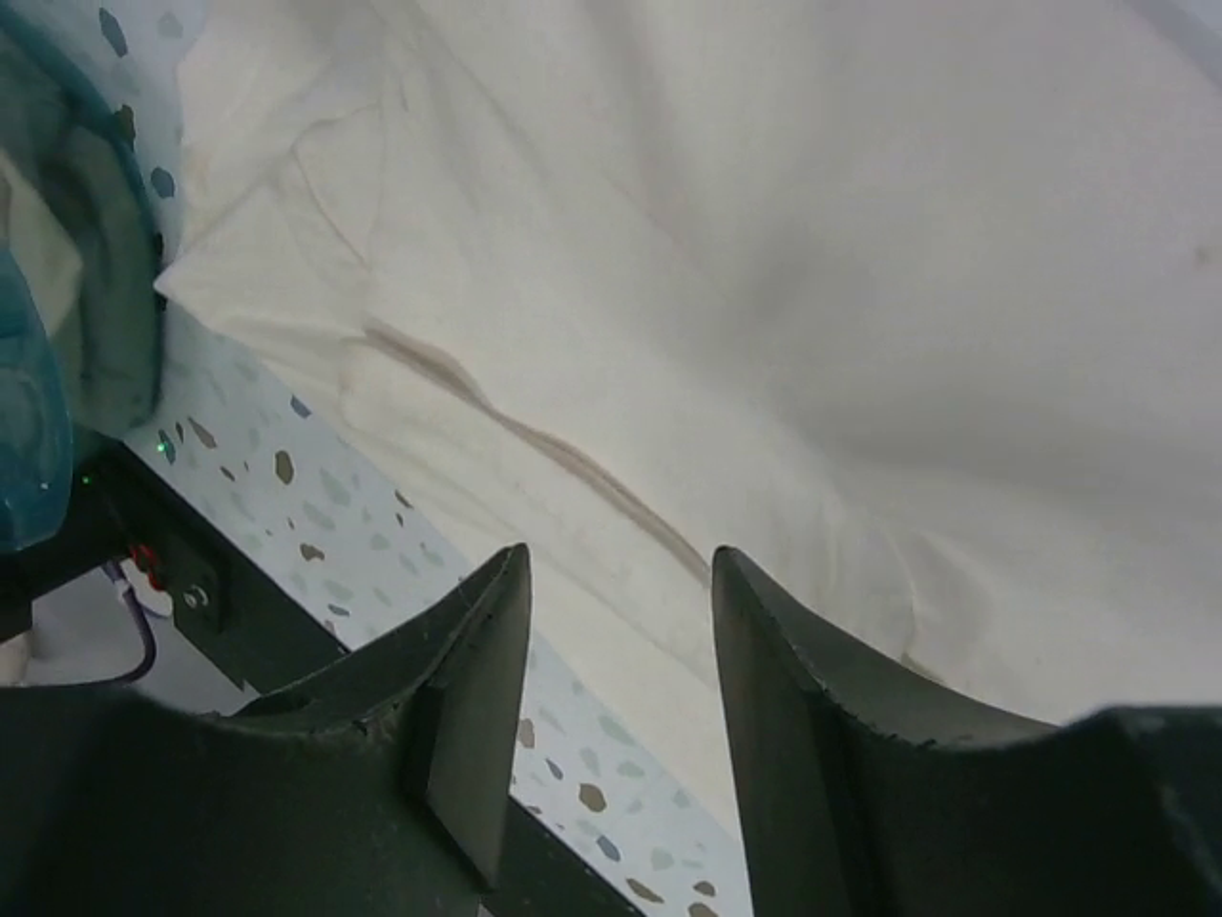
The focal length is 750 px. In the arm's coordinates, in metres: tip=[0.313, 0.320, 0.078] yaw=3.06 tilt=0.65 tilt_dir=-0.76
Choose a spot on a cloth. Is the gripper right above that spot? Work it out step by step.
Cloth: pixel (837, 291)
Where the gripper would land: (754, 431)
Offset right in the picture ≈ 0.018 m
Offset up in the picture ≈ 0.041 m
Picture right, in the arm's axes = (cos(yaw), sin(yaw)) = (cos(3.06), sin(3.06)) = (-0.997, 0.082)
Picture up, in the arm's axes = (-sin(yaw), cos(yaw)) = (-0.082, -0.997)
Move = offset right × picture right + offset up × picture up = 0.018 × (-0.997, 0.082) + 0.041 × (-0.082, -0.997) = (-0.021, -0.039) m
Target = tip + move = (0.313, 0.320) + (-0.021, -0.039) = (0.292, 0.281) m
Distance to move = √((-0.021)² + (-0.039)²) = 0.044 m
Lined up (within 0.02 m)? 0.044 ≥ 0.02, so no
